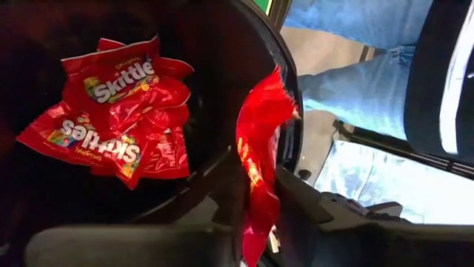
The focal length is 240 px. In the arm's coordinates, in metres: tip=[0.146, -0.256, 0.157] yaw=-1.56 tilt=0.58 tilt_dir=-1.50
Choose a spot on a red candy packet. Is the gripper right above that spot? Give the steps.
Red candy packet: at (258, 148)
Spot straight below the gripper: (174, 122)
Offset right in the image ≈ -0.010 m, after correcting for the viewing angle (in raw pixels, the point is right of the landing spot)
Offset up in the image ≈ 0.019 m, after correcting for the viewing angle (in raw pixels, the point is below the landing spot)
Image right, in the arm's axes = (cos(yaw), sin(yaw)) = (cos(-1.56), sin(-1.56)) = (0.011, -1.000)
Image up, in the arm's axes = (-sin(yaw), cos(yaw)) = (1.000, 0.011)
Move = offset right × image right + offset up × image up = -0.010 × (0.011, -1.000) + 0.019 × (1.000, 0.011) = (0.019, 0.010) m
Goal = tip + move = (0.146, -0.256) + (0.019, 0.010) = (0.165, -0.246) m
Length of the move = √(0.019² + 0.010²) = 0.021 m
Lined up (within 0.02 m)? 0.021 ≥ 0.02, so no
